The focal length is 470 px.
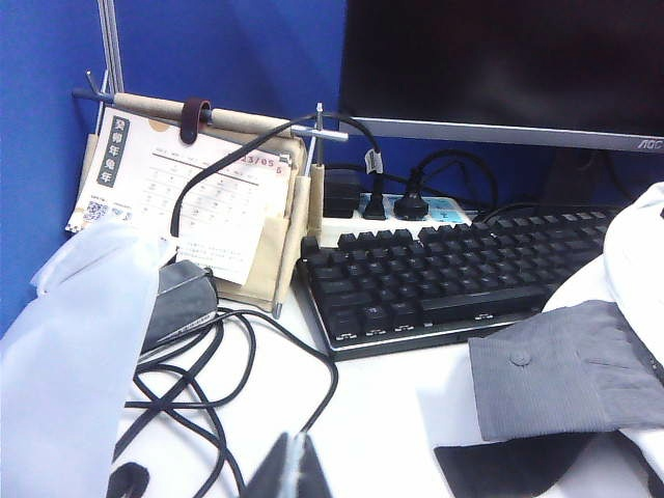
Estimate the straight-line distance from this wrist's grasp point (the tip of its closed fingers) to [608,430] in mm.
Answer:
206

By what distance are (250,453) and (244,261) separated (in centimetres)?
15.8

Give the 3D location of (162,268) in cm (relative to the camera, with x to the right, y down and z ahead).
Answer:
(-13.6, 1.4, 36.0)

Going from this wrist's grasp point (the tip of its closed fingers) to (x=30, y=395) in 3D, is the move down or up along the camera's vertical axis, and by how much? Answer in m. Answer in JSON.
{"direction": "down", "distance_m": 0.036}

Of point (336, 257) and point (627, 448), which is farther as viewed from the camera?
point (336, 257)

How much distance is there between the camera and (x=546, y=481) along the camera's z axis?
0.893 feet

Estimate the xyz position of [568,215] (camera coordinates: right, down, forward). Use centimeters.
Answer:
(24.5, -3.8, 51.1)

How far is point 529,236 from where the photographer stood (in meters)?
0.48

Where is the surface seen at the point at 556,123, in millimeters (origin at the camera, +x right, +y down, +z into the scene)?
(203, -119, 446)

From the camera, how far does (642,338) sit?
10.97 inches

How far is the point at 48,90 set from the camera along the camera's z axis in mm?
359

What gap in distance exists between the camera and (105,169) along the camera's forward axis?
410 mm

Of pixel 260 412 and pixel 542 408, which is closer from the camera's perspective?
pixel 542 408

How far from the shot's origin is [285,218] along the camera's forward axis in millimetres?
390

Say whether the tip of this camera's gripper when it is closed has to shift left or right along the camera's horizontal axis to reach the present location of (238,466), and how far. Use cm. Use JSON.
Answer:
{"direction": "left", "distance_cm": 4.8}

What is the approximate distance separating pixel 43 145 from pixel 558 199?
52.8 centimetres

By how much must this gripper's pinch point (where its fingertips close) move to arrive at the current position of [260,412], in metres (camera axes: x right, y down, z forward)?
(-0.043, 0.068, 0.212)

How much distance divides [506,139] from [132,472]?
40.1cm

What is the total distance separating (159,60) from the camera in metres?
0.51

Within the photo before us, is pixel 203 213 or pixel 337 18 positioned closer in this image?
pixel 203 213

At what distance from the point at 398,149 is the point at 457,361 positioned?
27.7 centimetres

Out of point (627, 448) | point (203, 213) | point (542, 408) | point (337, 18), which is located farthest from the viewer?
point (337, 18)

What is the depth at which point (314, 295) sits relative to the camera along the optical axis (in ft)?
1.27

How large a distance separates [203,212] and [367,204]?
0.610 feet

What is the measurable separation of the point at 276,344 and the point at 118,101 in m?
0.25

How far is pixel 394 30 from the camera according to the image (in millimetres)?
400

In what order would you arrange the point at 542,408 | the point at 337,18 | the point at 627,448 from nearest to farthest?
the point at 542,408 → the point at 627,448 → the point at 337,18
